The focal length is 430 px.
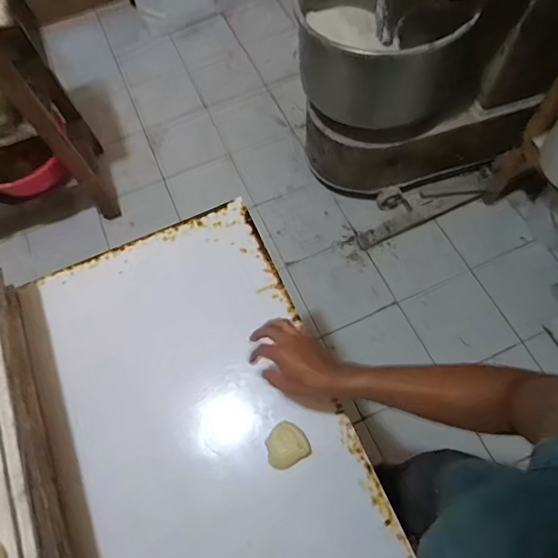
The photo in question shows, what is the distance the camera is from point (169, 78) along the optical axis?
79.34 inches

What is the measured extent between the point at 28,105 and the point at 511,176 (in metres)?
1.552

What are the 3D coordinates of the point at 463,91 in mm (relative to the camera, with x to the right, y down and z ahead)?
(552, -561, 1276)

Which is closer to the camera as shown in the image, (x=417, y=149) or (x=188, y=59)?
(x=417, y=149)

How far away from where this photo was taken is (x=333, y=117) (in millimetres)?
1371

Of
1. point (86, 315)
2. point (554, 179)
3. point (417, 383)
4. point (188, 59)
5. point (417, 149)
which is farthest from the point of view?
point (188, 59)

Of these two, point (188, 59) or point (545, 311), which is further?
point (188, 59)

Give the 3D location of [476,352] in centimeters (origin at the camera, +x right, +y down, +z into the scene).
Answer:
(67.9, 25.3, 147.1)

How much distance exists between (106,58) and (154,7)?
34.4 cm

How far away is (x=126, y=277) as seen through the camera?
0.742 m

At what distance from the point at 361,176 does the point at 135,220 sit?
2.952ft

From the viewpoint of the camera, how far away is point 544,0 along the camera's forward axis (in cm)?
100.8

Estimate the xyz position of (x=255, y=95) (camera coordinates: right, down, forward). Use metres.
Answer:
(-0.110, -0.852, 1.987)

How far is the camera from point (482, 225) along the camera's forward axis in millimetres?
1626

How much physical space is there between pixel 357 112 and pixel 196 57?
1124 mm

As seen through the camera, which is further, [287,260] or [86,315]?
[287,260]

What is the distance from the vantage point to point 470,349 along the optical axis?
57.82 inches

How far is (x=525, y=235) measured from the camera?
1.580 metres

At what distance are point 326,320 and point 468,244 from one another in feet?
2.028

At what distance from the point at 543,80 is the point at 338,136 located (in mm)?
585

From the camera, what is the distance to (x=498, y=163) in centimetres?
150.5

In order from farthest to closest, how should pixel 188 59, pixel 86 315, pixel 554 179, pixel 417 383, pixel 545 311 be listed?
pixel 188 59 > pixel 545 311 > pixel 554 179 > pixel 86 315 > pixel 417 383

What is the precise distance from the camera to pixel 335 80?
127.6 cm
